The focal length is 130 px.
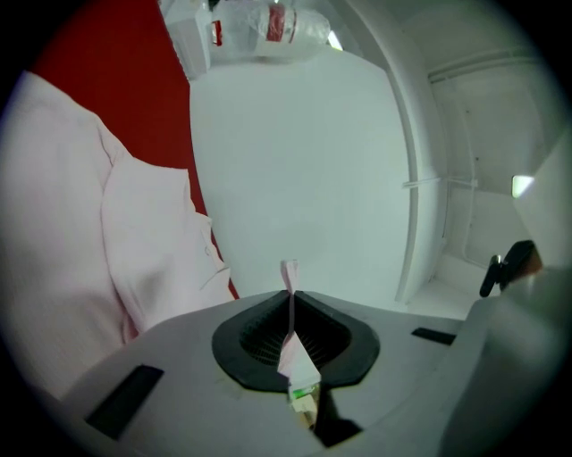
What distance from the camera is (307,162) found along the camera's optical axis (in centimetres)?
55.1

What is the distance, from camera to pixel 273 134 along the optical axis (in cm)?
48.2

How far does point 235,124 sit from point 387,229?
106.3cm

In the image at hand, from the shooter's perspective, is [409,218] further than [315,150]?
Yes

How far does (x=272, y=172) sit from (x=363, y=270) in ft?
2.695

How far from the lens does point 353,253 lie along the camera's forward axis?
75.2 cm

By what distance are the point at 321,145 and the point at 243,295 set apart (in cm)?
79.2

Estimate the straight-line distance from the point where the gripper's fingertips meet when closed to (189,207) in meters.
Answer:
0.332

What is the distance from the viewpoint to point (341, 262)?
736 mm

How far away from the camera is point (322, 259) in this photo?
2.236ft

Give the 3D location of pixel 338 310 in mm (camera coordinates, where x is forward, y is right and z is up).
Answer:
(73, 30, -53)

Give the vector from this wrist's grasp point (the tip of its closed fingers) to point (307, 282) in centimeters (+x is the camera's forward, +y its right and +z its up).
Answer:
(57.3, 8.4, -25.1)

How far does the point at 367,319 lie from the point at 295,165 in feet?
1.862

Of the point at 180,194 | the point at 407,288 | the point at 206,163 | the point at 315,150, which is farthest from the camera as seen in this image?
the point at 407,288

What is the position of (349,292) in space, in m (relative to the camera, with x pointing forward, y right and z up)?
(0.824, 0.405, -0.458)

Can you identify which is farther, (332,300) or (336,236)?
(336,236)

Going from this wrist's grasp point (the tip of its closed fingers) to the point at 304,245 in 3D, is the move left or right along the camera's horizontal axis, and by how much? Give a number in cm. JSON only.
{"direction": "right", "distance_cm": 6.1}

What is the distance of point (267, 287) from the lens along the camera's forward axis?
0.614 metres

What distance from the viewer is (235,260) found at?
53.9 cm

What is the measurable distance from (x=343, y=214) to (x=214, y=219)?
1.968ft

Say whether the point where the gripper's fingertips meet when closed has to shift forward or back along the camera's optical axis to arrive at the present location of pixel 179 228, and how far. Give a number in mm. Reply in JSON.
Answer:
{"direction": "forward", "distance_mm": 123}

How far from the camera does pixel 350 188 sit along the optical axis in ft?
2.135

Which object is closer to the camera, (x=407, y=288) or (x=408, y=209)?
(x=408, y=209)

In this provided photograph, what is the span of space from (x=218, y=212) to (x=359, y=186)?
0.696 metres

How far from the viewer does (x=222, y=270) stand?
0.416m

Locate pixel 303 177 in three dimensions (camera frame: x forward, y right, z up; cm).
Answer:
(55.9, 5.9, 20.8)

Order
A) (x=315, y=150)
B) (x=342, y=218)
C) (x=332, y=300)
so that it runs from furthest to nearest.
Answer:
(x=342, y=218) → (x=315, y=150) → (x=332, y=300)
